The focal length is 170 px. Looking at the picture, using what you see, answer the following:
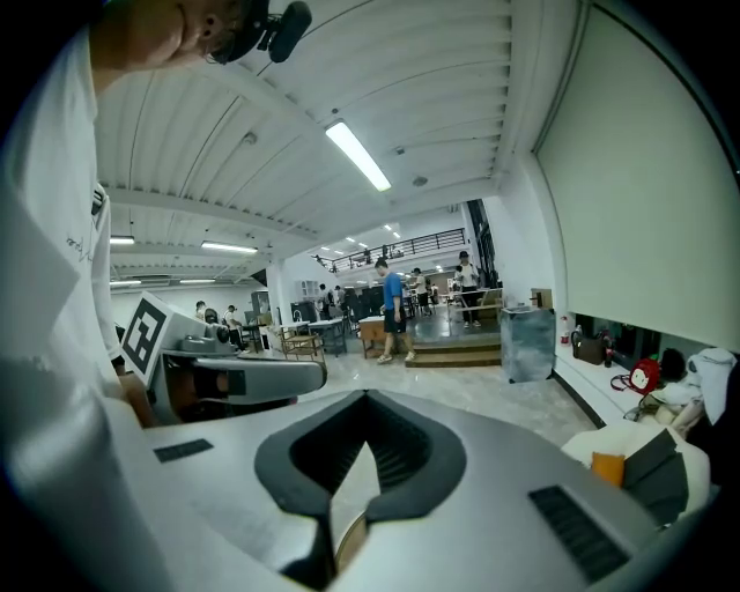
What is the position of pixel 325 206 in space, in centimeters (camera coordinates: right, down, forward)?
(-78.4, -163.7, 276.0)

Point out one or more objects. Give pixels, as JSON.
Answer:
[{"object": "blue shirt", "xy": [392, 294]}]

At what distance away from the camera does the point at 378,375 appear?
2.433 meters

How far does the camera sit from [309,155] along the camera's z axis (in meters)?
1.571

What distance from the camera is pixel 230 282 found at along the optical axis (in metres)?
4.822

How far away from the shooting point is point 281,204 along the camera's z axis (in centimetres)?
238.4

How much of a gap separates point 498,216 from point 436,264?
2365 millimetres

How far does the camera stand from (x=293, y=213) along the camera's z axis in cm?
274.4

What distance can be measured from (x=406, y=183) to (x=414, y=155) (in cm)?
62.0

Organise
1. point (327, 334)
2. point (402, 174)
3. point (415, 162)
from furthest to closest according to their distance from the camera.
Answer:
point (327, 334) > point (402, 174) > point (415, 162)

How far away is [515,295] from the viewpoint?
242.9 cm

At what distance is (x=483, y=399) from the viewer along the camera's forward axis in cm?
140.2

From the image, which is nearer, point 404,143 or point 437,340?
point 404,143

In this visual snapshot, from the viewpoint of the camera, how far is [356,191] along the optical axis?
2481 mm

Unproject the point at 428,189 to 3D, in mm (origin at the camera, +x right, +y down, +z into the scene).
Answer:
(977, -1900, 2594)

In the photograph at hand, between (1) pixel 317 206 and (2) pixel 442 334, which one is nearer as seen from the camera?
(1) pixel 317 206

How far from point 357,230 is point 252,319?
4.261 m

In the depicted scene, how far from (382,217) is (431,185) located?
1064mm
